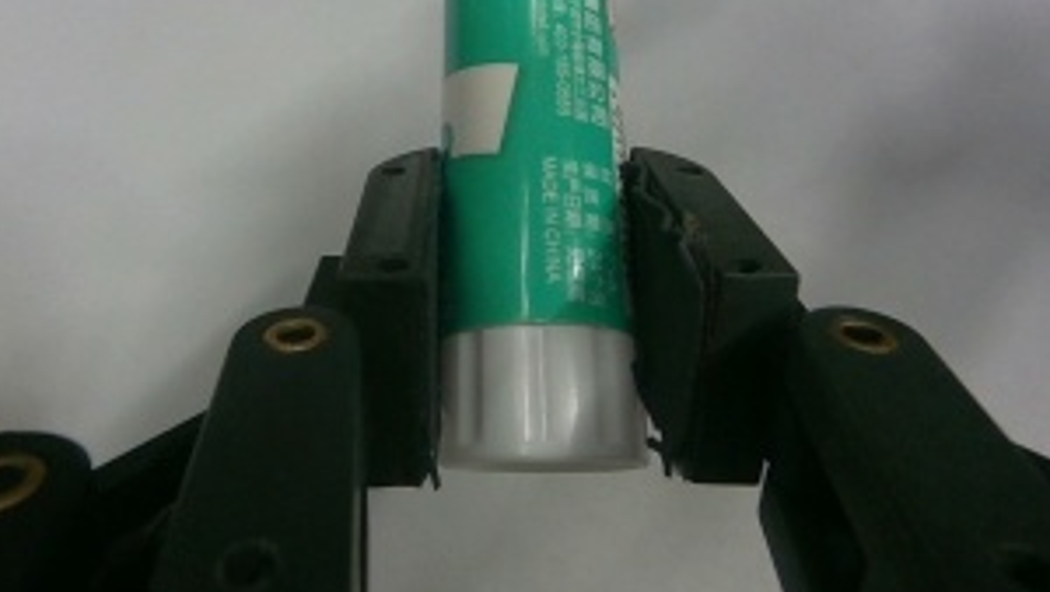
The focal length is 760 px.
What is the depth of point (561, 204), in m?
0.081
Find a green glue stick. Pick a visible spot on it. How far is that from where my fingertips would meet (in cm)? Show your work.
Where the fingertips would meet: at (526, 240), depth ~ 11.4 cm
Green glue stick: at (540, 411), depth ~ 7.6 cm
Forward = object depth - fingertip depth = 7.6 - 11.4 = -3.8 cm
Right of the fingertips ~ -0.2 cm
Down from the fingertips ~ 1.5 cm
Straight-line distance = sqrt(forward**2 + right**2 + down**2) = sqrt((-3.8)**2 + (-0.2)**2 + 1.5**2) = 4.1 cm
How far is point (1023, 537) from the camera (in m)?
0.048
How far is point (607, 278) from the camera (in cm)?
8.2
